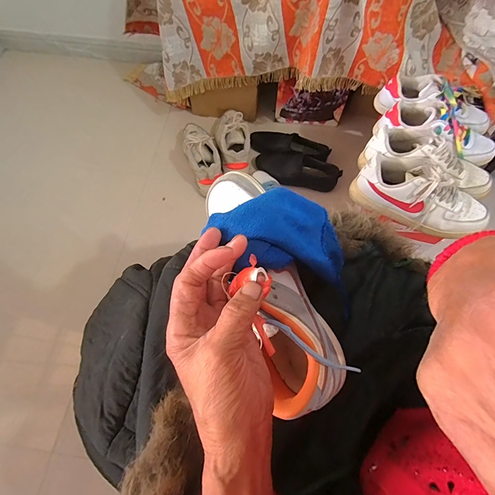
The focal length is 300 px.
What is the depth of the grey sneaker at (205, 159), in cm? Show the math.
Opposite edges: (187, 124), (212, 184)
True size parallel to the image plane ≈ 18.0 cm
Size in the image = sqrt((212 - 187)^2 + (184 - 124)^2) = 65 px
Distance from the camera = focal length * true size / size in the image = 300 * 18.0 / 65 = 83.1 cm
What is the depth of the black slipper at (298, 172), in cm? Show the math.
Opposite edges: (254, 159), (341, 175)
True size parallel to the image plane ≈ 26.4 cm
Size in the image = sqrt((341 - 254)^2 + (175 - 159)^2) = 88 px
Distance from the camera = focal length * true size / size in the image = 300 * 26.4 / 88 = 90.0 cm
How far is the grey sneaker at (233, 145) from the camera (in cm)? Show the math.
Opposite edges: (229, 110), (230, 171)
True size parallel to the image plane ≈ 17.3 cm
Size in the image = sqrt((230 - 229)^2 + (171 - 110)^2) = 61 px
Distance from the camera = focal length * true size / size in the image = 300 * 17.3 / 61 = 85.1 cm
